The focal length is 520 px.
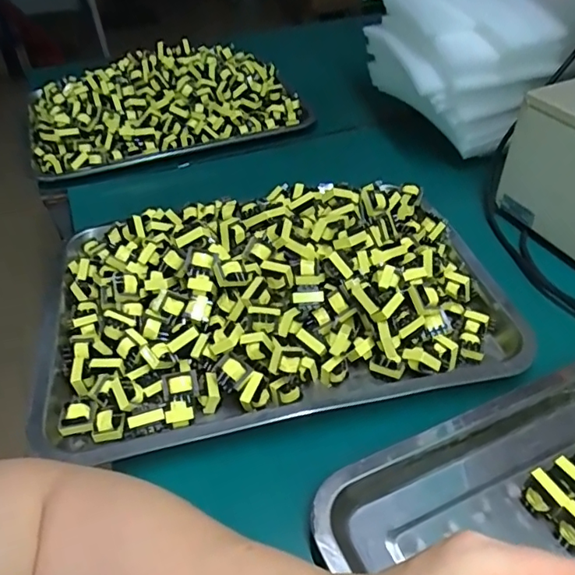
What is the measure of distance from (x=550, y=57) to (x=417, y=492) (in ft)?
1.501

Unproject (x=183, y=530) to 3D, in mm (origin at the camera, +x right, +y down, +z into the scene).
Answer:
(-53, 124, 267)

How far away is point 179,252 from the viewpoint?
425 mm

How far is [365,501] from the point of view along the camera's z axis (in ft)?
1.110

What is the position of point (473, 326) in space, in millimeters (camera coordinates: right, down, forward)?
(153, 32, 429)

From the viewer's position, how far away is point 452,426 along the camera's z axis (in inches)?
14.20

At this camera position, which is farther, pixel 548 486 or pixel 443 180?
pixel 443 180

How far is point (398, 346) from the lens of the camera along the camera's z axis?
404 millimetres

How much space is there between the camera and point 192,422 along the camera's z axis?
365 mm

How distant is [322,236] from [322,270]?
29 mm

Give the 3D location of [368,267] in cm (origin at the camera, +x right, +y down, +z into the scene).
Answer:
(6.8, -1.7, 43.9)

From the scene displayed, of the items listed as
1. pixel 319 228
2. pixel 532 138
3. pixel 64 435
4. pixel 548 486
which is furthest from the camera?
pixel 532 138

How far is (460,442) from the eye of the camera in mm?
362

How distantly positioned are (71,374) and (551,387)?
36.1 centimetres

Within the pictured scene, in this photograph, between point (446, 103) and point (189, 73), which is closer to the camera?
point (446, 103)

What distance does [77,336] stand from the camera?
41.7 cm

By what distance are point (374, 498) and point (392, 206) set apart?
11.06 inches

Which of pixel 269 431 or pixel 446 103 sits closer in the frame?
pixel 269 431

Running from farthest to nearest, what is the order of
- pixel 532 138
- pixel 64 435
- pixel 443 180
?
pixel 443 180 > pixel 532 138 > pixel 64 435

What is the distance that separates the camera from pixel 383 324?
1.344ft

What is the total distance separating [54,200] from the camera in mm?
646

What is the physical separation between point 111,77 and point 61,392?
45.4 centimetres

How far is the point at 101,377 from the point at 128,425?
50 millimetres
